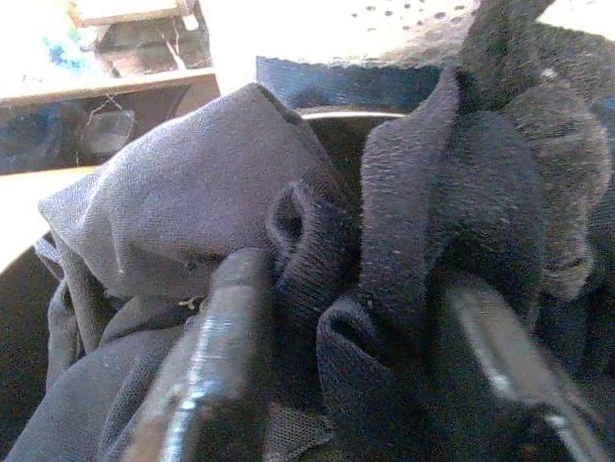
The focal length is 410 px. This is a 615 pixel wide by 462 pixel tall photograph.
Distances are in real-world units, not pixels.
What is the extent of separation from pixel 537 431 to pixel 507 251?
38 millimetres

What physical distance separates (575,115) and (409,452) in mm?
85

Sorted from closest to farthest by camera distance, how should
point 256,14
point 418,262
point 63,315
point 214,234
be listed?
1. point 418,262
2. point 214,234
3. point 63,315
4. point 256,14

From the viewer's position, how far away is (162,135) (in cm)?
13.0

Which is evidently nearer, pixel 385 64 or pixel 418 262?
pixel 418 262

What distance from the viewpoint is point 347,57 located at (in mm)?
196

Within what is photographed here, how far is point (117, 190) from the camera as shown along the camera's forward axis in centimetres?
12.5

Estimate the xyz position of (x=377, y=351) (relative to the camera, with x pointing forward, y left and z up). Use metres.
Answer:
(0.077, -0.013, -0.023)

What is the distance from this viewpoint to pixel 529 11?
0.367 ft

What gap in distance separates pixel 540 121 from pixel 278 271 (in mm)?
72

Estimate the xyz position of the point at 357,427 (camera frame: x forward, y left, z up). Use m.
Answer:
(0.080, -0.010, -0.039)

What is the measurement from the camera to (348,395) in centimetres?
7.9

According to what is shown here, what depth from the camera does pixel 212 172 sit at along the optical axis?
4.67 inches

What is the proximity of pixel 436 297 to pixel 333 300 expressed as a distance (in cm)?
2.1

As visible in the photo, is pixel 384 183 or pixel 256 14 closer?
pixel 384 183

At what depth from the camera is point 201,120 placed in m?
0.127

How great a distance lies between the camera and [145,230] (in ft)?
0.382

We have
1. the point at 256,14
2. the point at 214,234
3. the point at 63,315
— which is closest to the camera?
the point at 214,234

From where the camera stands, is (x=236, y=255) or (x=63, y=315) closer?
(x=236, y=255)

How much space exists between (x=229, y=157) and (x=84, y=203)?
6.2 cm

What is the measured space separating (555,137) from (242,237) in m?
0.080

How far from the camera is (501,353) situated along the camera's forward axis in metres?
0.061

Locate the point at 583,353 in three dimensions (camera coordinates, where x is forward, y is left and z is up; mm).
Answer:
(115, -80, -35)
